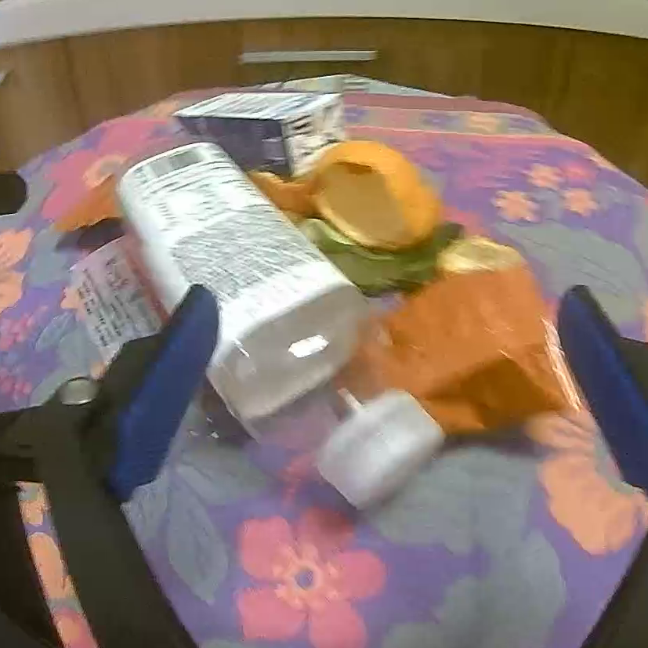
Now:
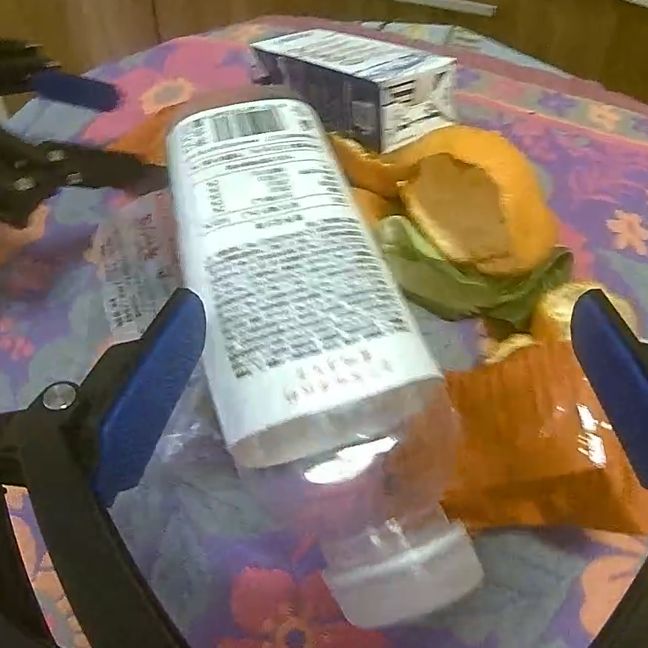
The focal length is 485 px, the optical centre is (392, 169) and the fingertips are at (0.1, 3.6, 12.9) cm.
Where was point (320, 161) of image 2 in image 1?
[237, 176]
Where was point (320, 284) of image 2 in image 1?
[254, 245]
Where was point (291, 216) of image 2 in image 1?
[223, 209]
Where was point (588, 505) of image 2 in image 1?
[512, 394]
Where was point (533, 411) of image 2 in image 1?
[444, 327]
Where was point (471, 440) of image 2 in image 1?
[403, 361]
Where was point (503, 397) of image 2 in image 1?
[418, 323]
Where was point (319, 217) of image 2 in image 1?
[243, 204]
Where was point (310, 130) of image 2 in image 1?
[225, 159]
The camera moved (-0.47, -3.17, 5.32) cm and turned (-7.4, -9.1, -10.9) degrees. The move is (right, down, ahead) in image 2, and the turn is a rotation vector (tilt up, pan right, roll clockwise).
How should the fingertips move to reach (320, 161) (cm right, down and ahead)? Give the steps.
Same point in image 1: (237, 176)
Lens distortion: small
Without the rotation = (237, 176) rotated by (7.4, 9.1, 10.9) degrees = (324, 93)
Parallax in y = 93 - 161 = -68 px
Pixels from centre = 93 - 169 = -76 px
Depth = (focal length × move down - pixels from centre × move ahead) / parallax = (485 × (-3.17) - (-76) × 5.32) / (-68) = (-1537.45 - (-404.32)) / (-68) = -1133.13 / (-68) = 16.7 cm
Right of the camera = (x - centre x) × depth / focal length = (320 - 392) × 16.7 / 485 = -2.5 cm
Down from the camera = (y - centre y) × depth / focal length = (161 - 169) × 16.7 / 485 = -0.3 cm
Offset = (right, down, depth) - fingertips = (-2.5, -0.3, 16.7) - (0.1, 3.6, 12.9) = (-2.6, -3.9, 3.8) cm
If I closed now, would that point be between the fingertips? no
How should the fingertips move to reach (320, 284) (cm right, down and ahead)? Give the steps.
Same point in image 1: (254, 245)
Lens distortion: small
Without the rotation = (254, 245) rotated by (7.4, 9.1, 10.9) degrees = (329, 161)
Parallax in y = 161 - 284 = -123 px
Pixels from centre = 161 - 169 = -8 px
Depth = (focal length × move down - pixels from centre × move ahead) / parallax = (485 × (-3.17) - (-8) × 5.32) / (-123) = (-1537.45 - (-42.56)) / (-123) = -1494.89 / (-123) = 12.2 cm
Right of the camera = (x - centre x) × depth / focal length = (320 - 392) × 12.2 / 485 = -1.8 cm
Down from the camera = (y - centre y) × depth / focal length = (284 - 169) × 12.2 / 485 = 2.9 cm
Offset = (right, down, depth) - fingertips = (-1.8, 2.9, 12.2) - (0.1, 3.6, 12.9) = (-1.9, -0.7, -0.7) cm
If I closed now, would that point be between the fingertips? yes
